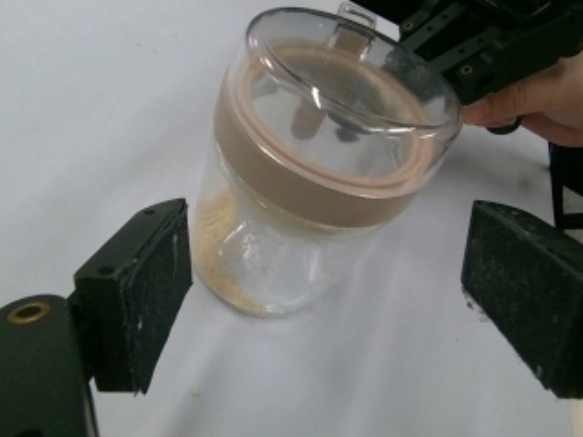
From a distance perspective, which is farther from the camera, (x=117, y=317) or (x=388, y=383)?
(x=388, y=383)

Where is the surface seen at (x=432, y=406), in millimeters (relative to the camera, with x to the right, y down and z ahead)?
(68, 91, 190)

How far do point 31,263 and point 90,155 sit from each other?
6.7 centimetres

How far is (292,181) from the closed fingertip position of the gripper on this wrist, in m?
0.016

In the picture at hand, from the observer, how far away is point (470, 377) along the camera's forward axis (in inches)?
8.12

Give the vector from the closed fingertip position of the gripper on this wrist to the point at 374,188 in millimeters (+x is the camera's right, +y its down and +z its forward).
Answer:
(16, -11, 10)

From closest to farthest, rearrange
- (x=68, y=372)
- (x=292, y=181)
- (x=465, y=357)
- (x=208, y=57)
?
(x=68, y=372) < (x=292, y=181) < (x=465, y=357) < (x=208, y=57)

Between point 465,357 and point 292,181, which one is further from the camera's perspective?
point 465,357

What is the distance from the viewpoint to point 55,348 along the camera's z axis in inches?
2.16

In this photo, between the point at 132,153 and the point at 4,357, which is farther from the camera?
the point at 132,153

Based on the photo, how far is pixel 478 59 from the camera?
0.620 feet

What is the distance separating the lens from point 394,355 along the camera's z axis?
199 millimetres

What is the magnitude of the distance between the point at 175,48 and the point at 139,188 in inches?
5.22

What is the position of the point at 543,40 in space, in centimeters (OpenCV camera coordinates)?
(11.9, -8.4, 18.6)

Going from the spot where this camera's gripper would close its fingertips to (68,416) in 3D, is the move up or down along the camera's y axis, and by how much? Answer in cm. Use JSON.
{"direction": "down", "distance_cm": 2.1}

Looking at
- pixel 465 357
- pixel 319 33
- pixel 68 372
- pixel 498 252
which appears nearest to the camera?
pixel 68 372

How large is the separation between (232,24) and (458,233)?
0.796 ft

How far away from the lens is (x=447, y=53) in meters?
0.197

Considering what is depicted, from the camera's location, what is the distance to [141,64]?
0.264 m

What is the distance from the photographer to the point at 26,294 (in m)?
0.162

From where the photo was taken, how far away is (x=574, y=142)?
0.858 feet

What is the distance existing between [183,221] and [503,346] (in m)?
0.209

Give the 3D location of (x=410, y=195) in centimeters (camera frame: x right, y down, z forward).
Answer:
(3.9, -0.8, 13.1)

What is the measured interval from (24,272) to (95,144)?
0.080 m

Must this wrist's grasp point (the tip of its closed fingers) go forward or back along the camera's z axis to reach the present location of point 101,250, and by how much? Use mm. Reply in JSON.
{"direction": "back", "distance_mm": 39}

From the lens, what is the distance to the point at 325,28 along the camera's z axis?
0.160 meters

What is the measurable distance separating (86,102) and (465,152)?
280 mm
